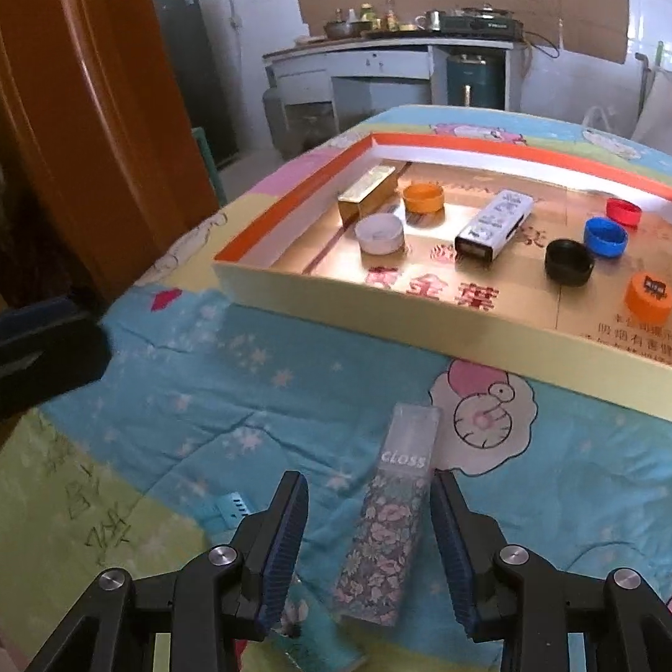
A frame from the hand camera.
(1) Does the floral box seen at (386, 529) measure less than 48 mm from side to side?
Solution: Yes
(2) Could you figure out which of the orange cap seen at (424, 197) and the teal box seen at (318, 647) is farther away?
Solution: orange cap
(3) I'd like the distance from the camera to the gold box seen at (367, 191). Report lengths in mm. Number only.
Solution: 248
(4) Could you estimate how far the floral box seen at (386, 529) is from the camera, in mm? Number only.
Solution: 115
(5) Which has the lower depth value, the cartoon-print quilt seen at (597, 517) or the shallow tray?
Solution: cartoon-print quilt
